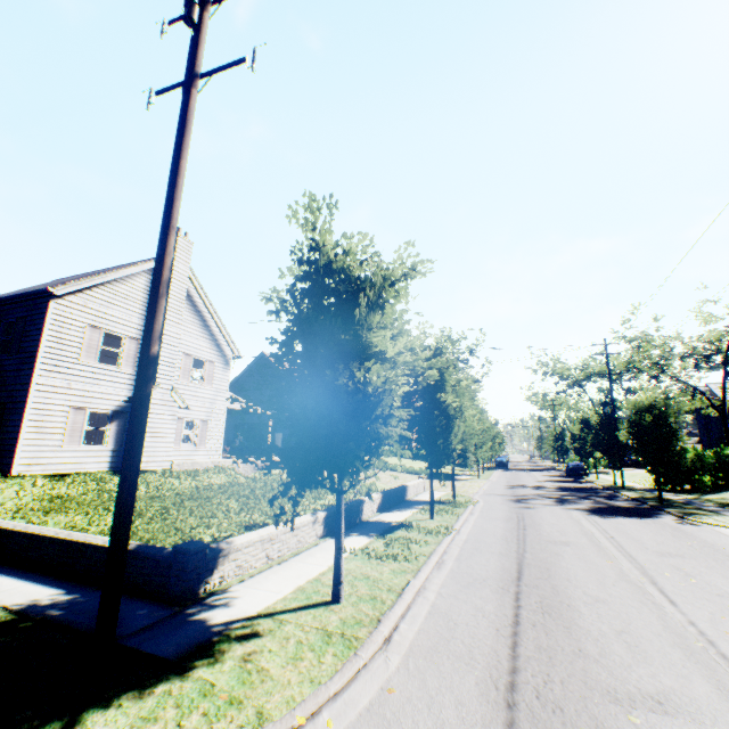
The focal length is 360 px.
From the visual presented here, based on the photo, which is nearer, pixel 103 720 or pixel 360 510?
pixel 103 720

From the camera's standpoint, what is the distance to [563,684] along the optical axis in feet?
14.7

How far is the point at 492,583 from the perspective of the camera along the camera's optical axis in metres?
7.78

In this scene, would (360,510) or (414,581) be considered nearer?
(414,581)

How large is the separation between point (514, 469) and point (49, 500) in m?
53.1

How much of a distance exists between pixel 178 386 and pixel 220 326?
179 inches

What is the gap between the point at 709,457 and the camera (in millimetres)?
28188

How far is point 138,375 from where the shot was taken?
5.11 meters

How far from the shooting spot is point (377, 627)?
5559 millimetres

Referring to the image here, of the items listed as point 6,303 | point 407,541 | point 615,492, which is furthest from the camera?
point 615,492

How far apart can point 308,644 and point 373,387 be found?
370 cm

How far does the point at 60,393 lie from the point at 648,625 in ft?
62.2

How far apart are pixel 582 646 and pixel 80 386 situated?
714 inches

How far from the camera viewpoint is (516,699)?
164 inches

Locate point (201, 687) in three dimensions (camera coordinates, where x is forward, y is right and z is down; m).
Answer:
(4.09, -1.83, 3.62)

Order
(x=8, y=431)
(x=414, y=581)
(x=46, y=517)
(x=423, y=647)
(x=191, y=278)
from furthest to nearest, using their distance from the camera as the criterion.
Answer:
1. (x=191, y=278)
2. (x=8, y=431)
3. (x=46, y=517)
4. (x=414, y=581)
5. (x=423, y=647)

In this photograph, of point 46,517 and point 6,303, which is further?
point 6,303

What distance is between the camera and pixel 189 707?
148 inches

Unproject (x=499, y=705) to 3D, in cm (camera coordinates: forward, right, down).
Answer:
(407, 151, 381)

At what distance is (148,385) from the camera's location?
510 cm

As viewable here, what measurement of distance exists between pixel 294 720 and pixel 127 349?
57.3ft

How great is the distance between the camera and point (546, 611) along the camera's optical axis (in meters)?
6.50

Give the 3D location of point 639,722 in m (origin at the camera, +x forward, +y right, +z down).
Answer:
(3.86, 2.91, 3.79)
